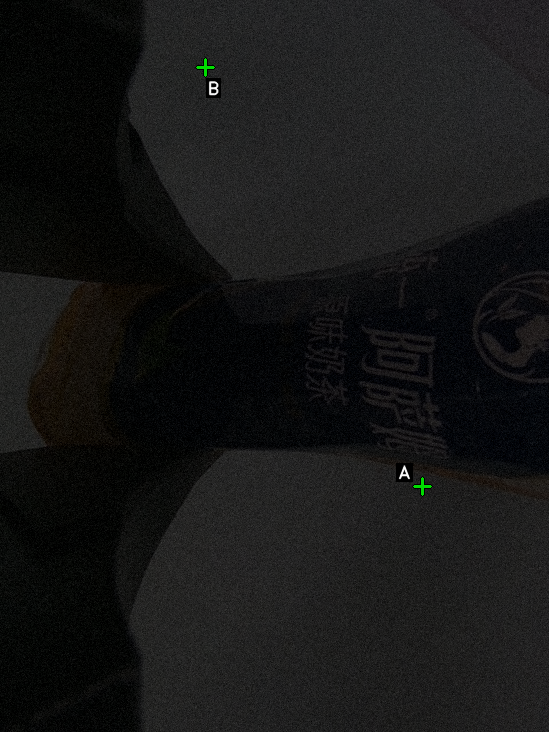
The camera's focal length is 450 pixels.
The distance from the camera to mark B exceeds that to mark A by 15.6 centimeters.
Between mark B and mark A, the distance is 47.1 centimeters.
